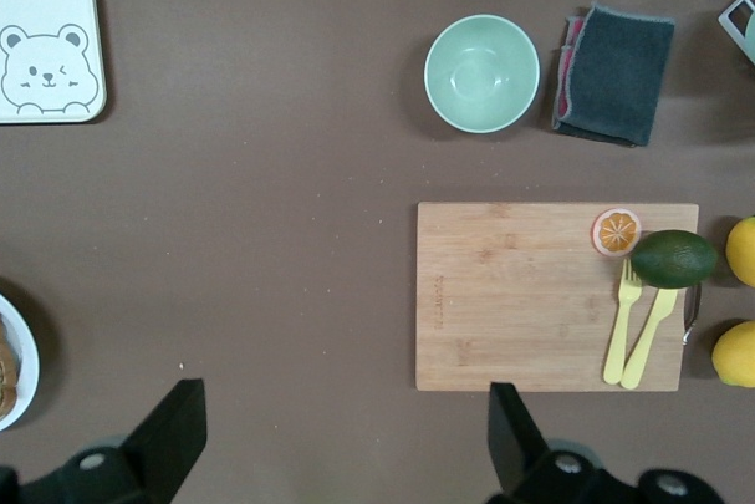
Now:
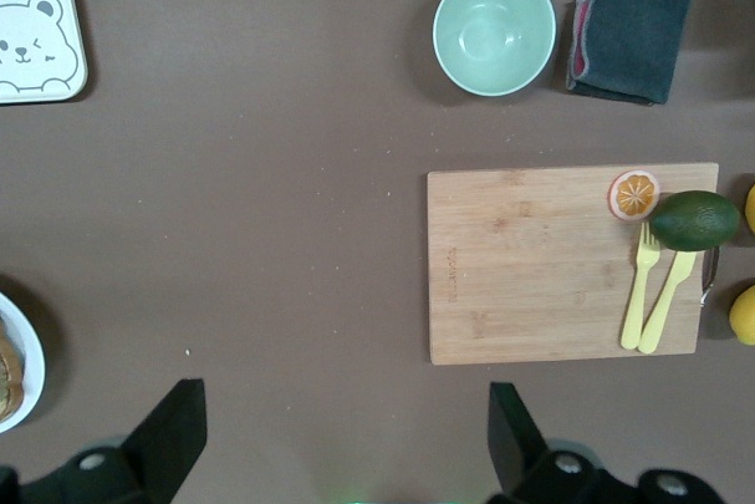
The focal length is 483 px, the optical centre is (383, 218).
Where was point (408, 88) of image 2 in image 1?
[402, 123]
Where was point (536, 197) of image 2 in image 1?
[521, 230]
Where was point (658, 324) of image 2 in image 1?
[640, 360]
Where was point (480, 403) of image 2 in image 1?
[464, 431]
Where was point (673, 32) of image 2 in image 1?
[653, 80]
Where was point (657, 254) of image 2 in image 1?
[639, 290]
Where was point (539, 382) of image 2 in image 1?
hidden
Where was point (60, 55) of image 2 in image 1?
[82, 81]
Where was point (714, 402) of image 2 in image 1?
[698, 442]
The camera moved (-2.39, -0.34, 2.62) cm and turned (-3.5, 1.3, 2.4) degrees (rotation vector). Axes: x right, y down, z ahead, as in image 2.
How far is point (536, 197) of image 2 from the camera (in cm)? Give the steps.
In image 1: (521, 230)
Lens distortion: small
With the camera's turn undone = (521, 230) rotated by (3.5, -1.3, -2.4) degrees = (509, 195)
Parallax in x = 509 − 536 = -27 px
Pixels from centre = 509 − 383 = 126 px
Depth = (focal length × move right − pixels from centre × move ahead) / parallax = (483 × (-2.39) − 126 × 2.62) / (-27) = (-1154.37 − 330.12) / (-27) = -1484.49 / (-27) = 55.0 cm
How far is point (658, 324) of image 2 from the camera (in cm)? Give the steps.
In image 1: (640, 360)
Lens distortion: small
With the camera's turn undone = (640, 360) rotated by (3.5, -1.3, -2.4) degrees = (627, 317)
Parallax in x = 627 − 658 = -31 px
Pixels from centre = 627 − 383 = 244 px
Depth = (focal length × move right − pixels from centre × move ahead) / parallax = (483 × (-2.39) − 244 × 2.62) / (-31) = (-1154.37 − 639.28) / (-31) = -1793.65 / (-31) = 57.9 cm
